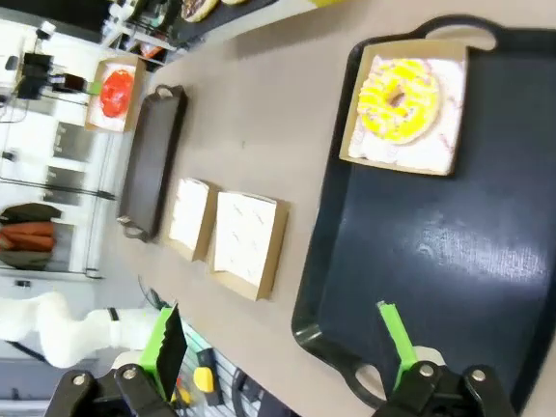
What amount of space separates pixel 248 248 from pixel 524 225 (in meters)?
0.388

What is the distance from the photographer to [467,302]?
293 millimetres

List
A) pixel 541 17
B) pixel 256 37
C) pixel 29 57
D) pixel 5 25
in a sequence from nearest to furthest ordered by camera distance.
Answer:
pixel 541 17 → pixel 29 57 → pixel 256 37 → pixel 5 25

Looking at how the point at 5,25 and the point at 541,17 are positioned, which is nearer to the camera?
the point at 541,17

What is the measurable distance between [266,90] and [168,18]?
267.3cm

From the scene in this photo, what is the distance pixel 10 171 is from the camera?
3025 mm

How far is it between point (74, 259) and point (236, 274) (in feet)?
13.046

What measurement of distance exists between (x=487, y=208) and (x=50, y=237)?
4.055 metres

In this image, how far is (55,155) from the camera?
3384 millimetres

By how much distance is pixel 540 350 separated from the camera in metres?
0.223

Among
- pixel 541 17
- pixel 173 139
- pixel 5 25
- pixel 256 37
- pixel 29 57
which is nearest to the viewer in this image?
pixel 541 17

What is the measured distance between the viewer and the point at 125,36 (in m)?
3.024

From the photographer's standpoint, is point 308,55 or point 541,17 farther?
point 308,55

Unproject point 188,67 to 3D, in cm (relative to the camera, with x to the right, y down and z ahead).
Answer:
(-22.6, -36.2, 82.5)

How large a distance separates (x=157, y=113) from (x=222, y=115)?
34.8 centimetres

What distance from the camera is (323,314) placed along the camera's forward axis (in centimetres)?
41.5

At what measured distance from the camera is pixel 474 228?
0.982 feet

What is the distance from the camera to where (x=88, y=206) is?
3.744m

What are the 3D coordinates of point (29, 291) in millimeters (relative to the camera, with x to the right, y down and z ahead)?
(-2892, 945, 3276)

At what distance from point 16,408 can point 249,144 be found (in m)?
4.194

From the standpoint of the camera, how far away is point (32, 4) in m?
2.791

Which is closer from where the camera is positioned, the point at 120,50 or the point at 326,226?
the point at 326,226

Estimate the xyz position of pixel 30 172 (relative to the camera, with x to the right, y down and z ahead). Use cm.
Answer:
(-274.1, -42.1, 319.5)
